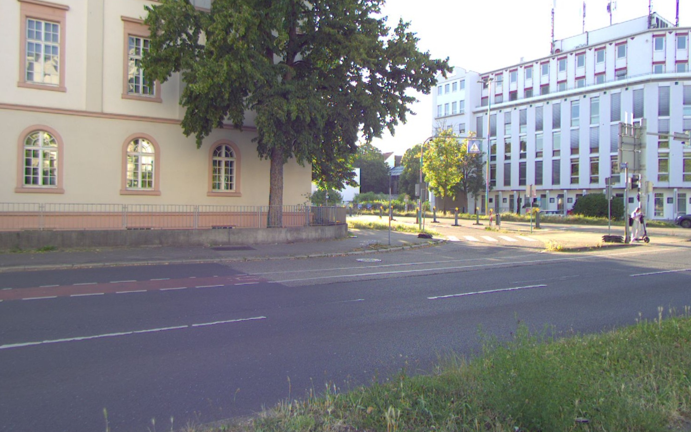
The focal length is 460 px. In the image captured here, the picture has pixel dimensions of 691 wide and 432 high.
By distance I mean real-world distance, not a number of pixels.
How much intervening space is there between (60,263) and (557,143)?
206ft

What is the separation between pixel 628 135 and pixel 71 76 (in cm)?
2829

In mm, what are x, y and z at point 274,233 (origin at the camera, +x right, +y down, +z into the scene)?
(-2742, 650, 17723)

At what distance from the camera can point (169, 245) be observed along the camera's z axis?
15062 mm

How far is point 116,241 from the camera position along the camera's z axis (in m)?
14.7

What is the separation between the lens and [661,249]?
17.2m

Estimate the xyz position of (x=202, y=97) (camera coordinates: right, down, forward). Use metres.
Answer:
(-4.84, -3.82, 15.36)

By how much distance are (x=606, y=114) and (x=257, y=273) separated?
59.6 metres

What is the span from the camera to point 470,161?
6752 cm

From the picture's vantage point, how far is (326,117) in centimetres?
1767

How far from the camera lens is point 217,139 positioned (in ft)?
67.2

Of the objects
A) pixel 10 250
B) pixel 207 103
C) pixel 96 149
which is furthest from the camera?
pixel 96 149

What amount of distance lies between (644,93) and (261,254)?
56503mm

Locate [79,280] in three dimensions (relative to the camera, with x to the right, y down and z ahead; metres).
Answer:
(-5.25, 1.22, 8.99)

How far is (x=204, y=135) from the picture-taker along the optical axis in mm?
20187

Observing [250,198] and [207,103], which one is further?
[250,198]

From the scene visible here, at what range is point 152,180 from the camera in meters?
19.1

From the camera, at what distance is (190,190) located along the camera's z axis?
65.5 ft

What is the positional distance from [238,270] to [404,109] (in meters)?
10.8

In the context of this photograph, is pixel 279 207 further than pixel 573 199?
No

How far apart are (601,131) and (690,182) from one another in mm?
10549

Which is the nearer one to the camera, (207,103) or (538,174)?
(207,103)

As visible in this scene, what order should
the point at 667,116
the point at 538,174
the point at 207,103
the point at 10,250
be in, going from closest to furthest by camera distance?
the point at 10,250 < the point at 207,103 < the point at 667,116 < the point at 538,174
